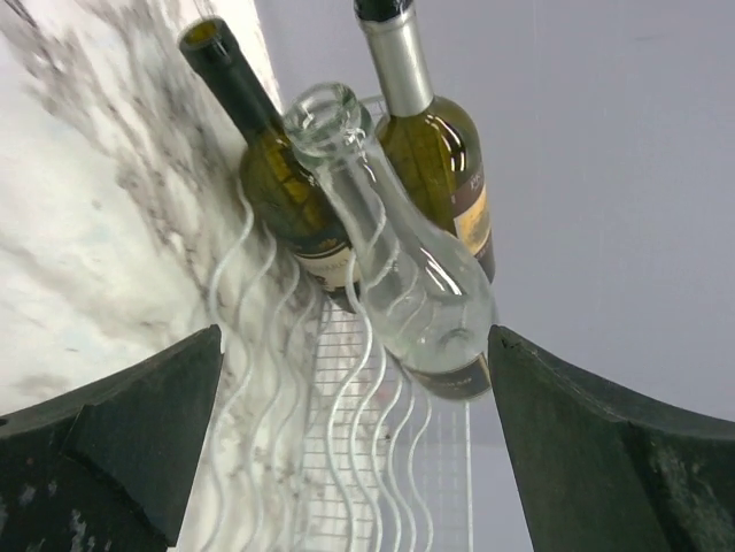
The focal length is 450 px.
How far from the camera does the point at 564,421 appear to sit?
0.090 metres

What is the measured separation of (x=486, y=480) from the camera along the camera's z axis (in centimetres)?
65.4

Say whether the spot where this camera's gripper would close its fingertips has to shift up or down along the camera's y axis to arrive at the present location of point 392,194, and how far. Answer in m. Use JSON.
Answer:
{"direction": "up", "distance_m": 0.057}

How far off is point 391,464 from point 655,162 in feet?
1.632

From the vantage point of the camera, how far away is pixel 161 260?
261 mm

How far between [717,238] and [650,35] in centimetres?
21.5

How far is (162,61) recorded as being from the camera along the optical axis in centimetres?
27.5

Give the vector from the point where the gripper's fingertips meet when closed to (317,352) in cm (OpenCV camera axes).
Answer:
(-4.9, 5.5, 31.3)

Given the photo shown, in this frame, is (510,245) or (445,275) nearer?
(445,275)

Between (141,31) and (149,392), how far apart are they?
9.75 inches

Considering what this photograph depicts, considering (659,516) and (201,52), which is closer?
(659,516)

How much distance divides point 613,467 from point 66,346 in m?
0.218

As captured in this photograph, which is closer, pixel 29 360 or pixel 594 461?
pixel 594 461

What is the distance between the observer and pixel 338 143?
16.3 centimetres

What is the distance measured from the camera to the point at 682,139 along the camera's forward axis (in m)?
0.404

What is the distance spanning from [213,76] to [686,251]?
0.473 m

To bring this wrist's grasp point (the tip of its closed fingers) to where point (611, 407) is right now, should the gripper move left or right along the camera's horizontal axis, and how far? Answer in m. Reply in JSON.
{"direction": "right", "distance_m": 0.049}

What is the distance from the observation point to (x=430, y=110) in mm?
266

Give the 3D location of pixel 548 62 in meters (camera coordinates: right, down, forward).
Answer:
(0.155, -0.190, 0.391)

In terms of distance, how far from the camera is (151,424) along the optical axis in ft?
0.331

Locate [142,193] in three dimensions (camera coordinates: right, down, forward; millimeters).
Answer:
(-128, -48, 252)

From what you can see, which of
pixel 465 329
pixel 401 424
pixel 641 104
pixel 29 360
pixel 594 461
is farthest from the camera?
pixel 401 424

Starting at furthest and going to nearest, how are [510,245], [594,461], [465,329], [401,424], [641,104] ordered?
1. [401,424]
2. [510,245]
3. [641,104]
4. [465,329]
5. [594,461]

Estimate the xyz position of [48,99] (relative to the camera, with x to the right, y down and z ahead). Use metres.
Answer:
(-0.146, -0.081, 0.202)

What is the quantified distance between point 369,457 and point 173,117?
18.71 inches

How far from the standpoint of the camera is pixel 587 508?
8.1 cm

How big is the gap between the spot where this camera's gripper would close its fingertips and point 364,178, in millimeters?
68
